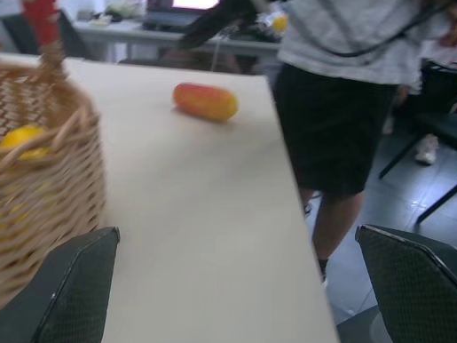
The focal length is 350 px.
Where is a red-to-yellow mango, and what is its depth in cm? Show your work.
Location: (213, 103)
Opposite edges: (173, 96), (237, 107)
Span in the image = sqrt((237 - 173)^2 + (107 - 96)^2) = 65 px
Real span: about 10.1 cm
Distance = focal length * real span / span in the image = 350 * 10.1 / 65 = 54.4 cm
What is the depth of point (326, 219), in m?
0.971
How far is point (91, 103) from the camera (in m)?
0.221
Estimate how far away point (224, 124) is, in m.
0.501
